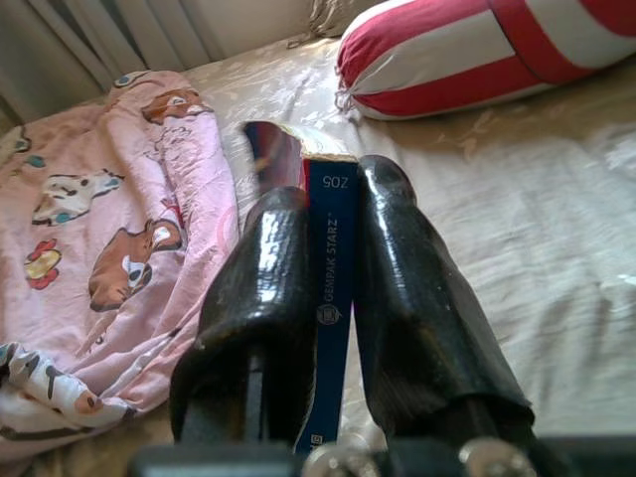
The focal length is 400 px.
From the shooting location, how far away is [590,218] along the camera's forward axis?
1.601 feet

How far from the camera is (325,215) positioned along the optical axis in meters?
0.082

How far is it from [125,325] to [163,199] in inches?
10.59

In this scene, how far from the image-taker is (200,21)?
1.252 metres

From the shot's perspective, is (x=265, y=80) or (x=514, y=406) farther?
(x=265, y=80)

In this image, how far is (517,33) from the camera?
0.606 metres

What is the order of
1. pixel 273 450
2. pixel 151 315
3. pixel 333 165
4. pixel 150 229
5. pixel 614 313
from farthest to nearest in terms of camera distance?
1. pixel 150 229
2. pixel 151 315
3. pixel 614 313
4. pixel 333 165
5. pixel 273 450

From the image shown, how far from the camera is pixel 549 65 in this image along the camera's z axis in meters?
0.632

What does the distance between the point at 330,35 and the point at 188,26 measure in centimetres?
45.7

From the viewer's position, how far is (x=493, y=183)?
1.895ft

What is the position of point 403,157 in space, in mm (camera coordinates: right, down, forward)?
(154, -131, 674)

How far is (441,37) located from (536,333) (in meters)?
0.473

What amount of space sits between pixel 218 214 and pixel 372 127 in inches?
13.63

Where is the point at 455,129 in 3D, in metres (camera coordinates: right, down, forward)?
(0.251, -0.185, 0.696)

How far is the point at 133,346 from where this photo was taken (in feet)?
1.553

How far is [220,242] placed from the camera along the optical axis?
56.6 centimetres

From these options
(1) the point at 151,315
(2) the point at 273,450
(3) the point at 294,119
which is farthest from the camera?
(3) the point at 294,119

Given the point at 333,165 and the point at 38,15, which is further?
the point at 38,15

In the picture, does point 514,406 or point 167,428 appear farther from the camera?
point 167,428

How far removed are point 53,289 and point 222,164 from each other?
13.65 inches

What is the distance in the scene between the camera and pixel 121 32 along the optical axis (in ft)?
4.068

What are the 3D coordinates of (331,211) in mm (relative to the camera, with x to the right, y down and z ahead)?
(4, -5, 82)

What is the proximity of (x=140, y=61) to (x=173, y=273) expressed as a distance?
1.050 metres
